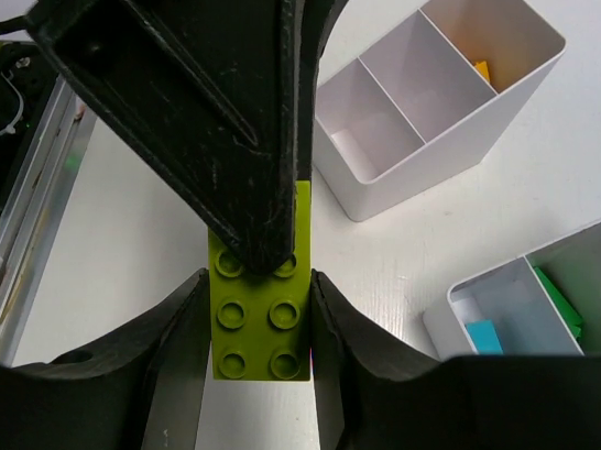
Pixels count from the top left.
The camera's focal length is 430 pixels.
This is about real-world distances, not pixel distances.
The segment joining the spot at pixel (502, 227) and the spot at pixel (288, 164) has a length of 0.321 m.
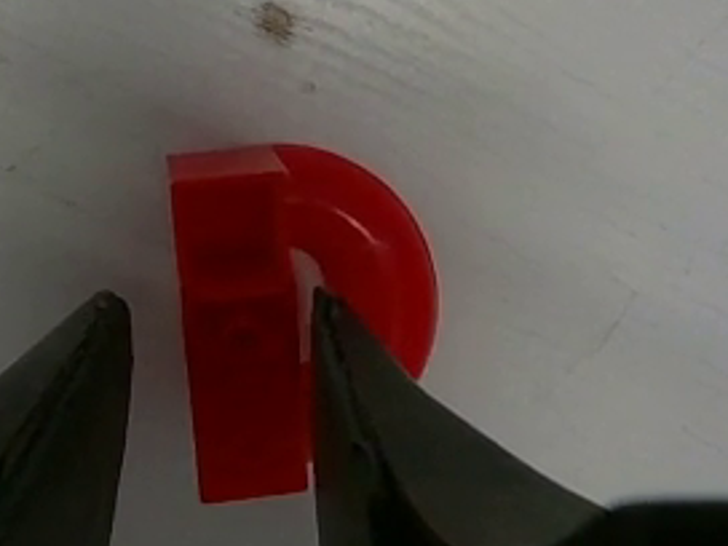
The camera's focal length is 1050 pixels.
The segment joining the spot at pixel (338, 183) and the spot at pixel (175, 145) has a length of 0.025 m.
